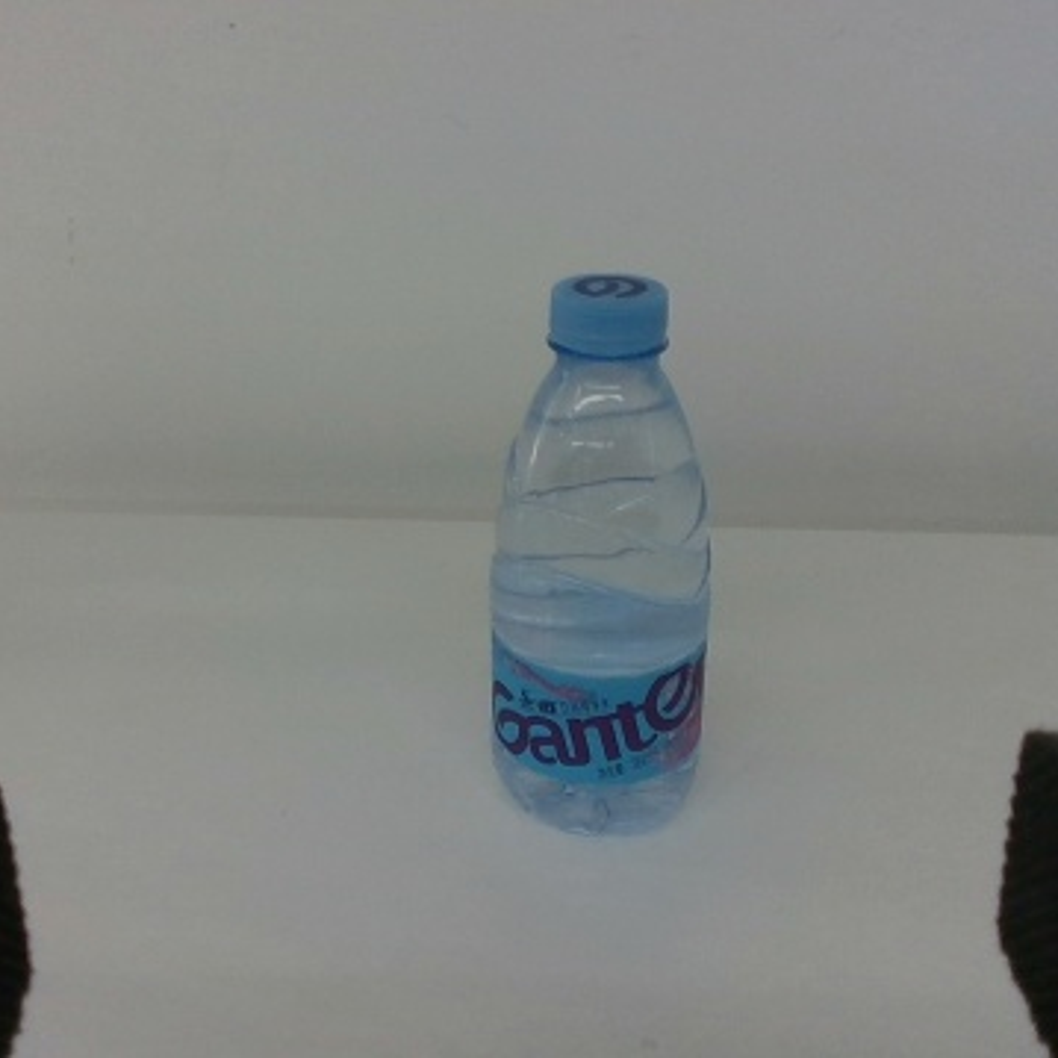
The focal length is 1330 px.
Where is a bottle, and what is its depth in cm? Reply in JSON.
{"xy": [599, 561], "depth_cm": 34.9}
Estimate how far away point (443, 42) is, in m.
0.57
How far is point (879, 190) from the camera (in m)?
0.58
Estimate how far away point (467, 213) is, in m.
0.60
